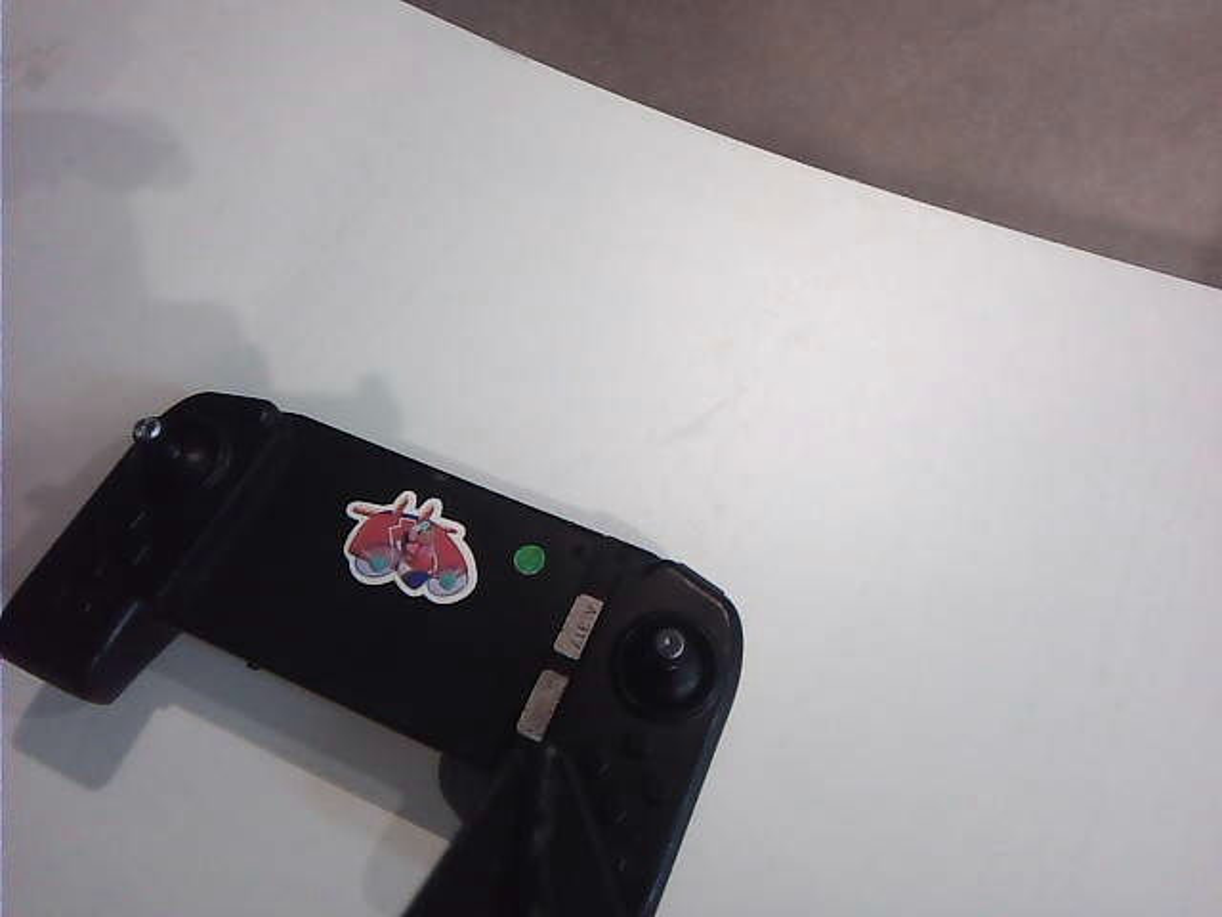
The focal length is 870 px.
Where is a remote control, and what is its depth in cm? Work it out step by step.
Pixel: (382, 572)
Edges: (54, 545), (695, 798)
Apparent size = sqrt((695 - 54)^2 + (798 - 545)^2) = 689 px
Actual size ≈ 20.7 cm
Distance from the camera = focal length * actual size / apparent size = 870 * 20.7 / 689 = 26.1 cm
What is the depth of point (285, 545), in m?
0.272
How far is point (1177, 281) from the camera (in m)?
0.307
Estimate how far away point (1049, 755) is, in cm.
25.9
